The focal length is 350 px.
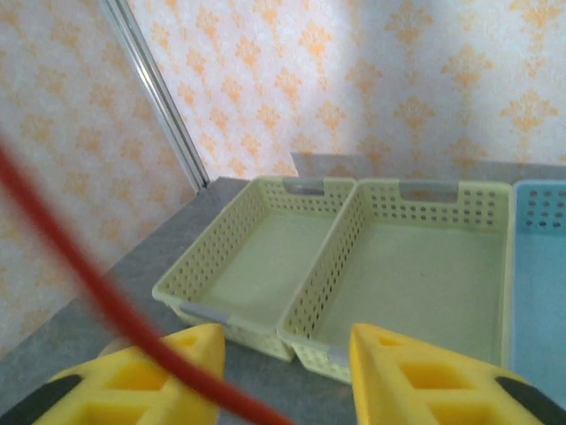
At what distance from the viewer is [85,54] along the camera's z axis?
2.232ft

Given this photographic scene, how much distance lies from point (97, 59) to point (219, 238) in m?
0.463

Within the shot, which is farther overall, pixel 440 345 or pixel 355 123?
pixel 355 123

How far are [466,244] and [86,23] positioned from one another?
2.596 ft

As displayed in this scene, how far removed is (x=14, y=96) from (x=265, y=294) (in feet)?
1.833

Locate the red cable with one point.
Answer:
(89,283)

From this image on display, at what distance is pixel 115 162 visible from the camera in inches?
29.88

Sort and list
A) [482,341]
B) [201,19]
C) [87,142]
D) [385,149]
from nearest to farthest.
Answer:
[482,341] < [385,149] < [201,19] < [87,142]

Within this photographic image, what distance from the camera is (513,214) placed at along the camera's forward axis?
398 mm

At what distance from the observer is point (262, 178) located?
644 mm

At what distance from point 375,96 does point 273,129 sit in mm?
231

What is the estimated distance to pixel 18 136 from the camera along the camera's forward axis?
61.3 centimetres

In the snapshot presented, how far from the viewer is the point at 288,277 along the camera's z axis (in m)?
0.534

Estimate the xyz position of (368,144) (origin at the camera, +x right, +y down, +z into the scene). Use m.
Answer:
(0.139, -0.111, 0.589)

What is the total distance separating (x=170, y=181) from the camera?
0.877 meters

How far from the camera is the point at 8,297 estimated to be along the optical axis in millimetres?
634

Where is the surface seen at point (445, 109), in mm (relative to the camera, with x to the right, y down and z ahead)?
(223, -141, 483)

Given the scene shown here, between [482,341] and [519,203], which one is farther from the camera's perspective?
[519,203]
